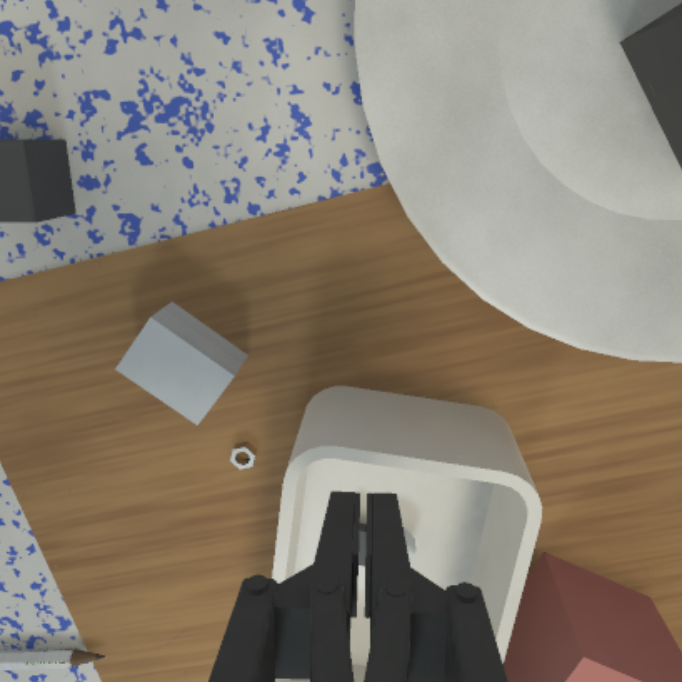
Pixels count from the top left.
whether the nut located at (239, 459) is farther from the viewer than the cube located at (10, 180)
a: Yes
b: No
a
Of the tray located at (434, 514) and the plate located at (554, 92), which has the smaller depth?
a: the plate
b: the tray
a
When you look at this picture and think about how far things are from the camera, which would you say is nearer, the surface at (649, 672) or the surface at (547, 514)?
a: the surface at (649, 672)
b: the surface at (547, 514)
a
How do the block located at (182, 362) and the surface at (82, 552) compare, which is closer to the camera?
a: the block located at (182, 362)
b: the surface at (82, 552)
a
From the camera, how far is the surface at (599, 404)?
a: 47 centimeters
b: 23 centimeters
b
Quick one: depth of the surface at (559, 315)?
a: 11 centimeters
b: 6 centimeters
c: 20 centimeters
c
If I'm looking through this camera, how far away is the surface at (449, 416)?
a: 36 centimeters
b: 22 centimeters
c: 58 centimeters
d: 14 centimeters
b
